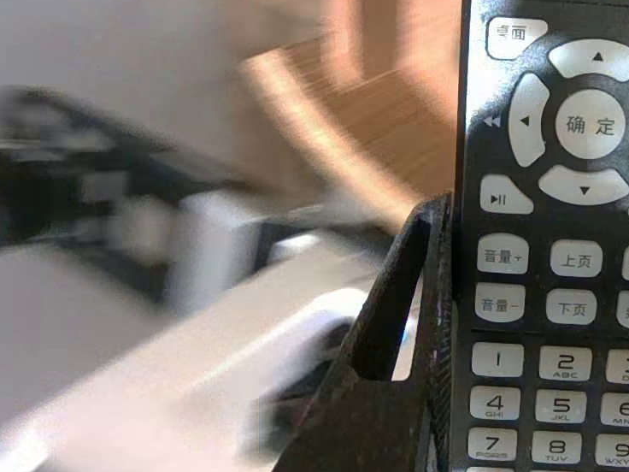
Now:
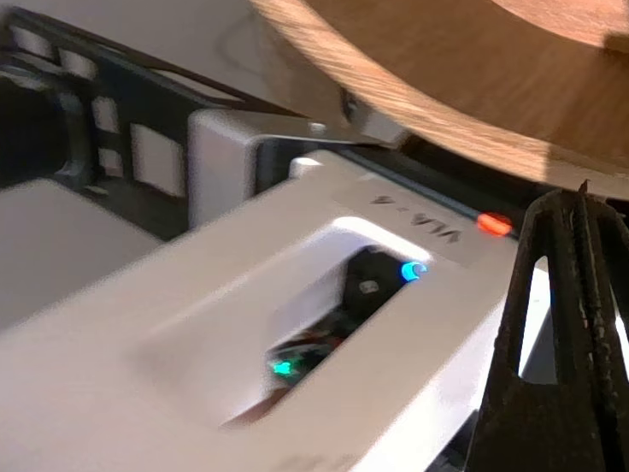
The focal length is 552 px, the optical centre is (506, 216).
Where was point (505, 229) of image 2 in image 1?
hidden
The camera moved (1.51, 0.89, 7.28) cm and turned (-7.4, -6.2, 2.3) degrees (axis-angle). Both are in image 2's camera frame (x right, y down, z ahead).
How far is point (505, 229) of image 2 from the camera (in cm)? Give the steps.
Match in image 1: hidden, so can't triangulate
Depth ≈ 35.6 cm
